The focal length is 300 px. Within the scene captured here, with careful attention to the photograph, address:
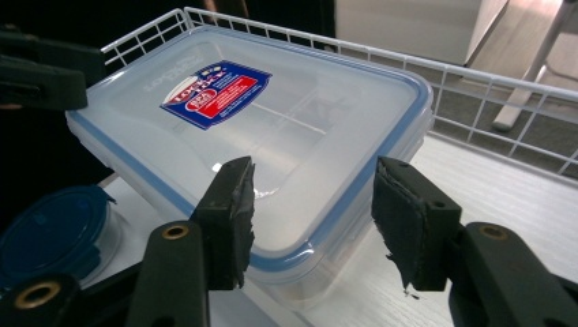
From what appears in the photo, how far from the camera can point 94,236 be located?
1.218 feet

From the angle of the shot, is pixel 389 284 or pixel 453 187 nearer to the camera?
pixel 389 284

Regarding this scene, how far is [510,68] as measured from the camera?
59.15 inches

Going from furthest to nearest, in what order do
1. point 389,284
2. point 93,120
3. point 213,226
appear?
point 389,284 > point 93,120 > point 213,226

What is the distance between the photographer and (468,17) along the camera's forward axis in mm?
1368

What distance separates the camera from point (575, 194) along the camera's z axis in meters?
0.368

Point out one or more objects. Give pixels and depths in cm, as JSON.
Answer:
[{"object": "small round blue lid", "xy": [52, 230], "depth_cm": 39.0}]

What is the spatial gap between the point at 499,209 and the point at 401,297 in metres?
0.180

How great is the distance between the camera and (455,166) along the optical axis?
1.382 ft

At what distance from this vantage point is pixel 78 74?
0.172 metres

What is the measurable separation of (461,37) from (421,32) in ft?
0.643

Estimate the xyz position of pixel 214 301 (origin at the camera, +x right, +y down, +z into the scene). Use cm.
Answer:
(-8.9, 16.8, 35.8)

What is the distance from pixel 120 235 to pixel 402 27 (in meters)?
1.680

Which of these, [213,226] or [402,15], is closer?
[213,226]

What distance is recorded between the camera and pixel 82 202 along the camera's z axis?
415 millimetres

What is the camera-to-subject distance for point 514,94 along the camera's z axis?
137.2 centimetres

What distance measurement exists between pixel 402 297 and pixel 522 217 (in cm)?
19.0

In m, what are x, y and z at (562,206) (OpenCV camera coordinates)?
(0.336, 0.053, 0.361)
